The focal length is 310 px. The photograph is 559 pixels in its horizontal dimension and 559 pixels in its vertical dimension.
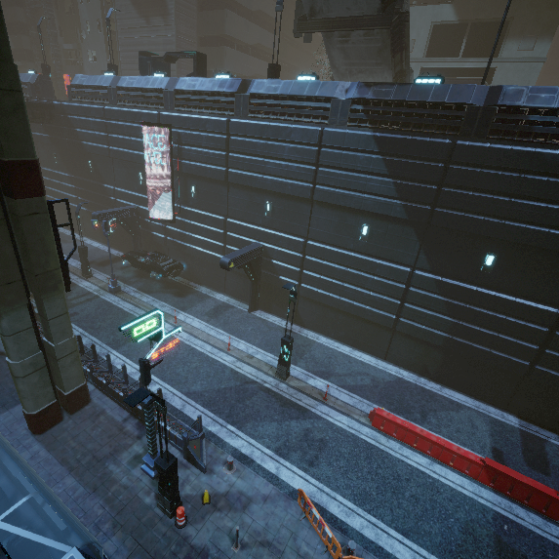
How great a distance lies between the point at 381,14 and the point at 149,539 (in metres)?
23.9

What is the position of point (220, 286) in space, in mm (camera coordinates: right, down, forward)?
(-4452, 491, 23489)

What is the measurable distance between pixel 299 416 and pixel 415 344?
7632mm

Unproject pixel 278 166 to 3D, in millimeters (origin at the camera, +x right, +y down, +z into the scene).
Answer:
(-76, -6419, 17566)

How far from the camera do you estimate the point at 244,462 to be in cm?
1214

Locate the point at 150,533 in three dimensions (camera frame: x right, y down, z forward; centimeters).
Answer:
(-404, 792, 978)

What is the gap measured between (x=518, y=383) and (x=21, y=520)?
64.3 ft

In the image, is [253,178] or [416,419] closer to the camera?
[416,419]

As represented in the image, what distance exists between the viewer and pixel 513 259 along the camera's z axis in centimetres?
1377

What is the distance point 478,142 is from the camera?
1289 cm

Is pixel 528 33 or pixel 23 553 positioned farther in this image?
pixel 528 33

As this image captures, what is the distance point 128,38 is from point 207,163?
26.1 meters

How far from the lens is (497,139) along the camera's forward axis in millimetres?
13454

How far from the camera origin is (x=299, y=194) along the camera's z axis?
57.5ft

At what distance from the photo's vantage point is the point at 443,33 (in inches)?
1068

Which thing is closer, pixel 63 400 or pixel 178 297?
pixel 63 400

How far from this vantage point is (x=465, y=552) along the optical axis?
10.4 metres

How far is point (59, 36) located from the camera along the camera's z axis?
41.5m

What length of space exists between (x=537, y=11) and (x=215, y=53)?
27.8 m

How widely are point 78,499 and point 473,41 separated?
3912 cm

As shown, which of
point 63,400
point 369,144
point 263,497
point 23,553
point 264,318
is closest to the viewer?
point 23,553

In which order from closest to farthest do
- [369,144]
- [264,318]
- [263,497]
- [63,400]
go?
[263,497], [63,400], [369,144], [264,318]

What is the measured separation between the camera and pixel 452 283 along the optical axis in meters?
15.1
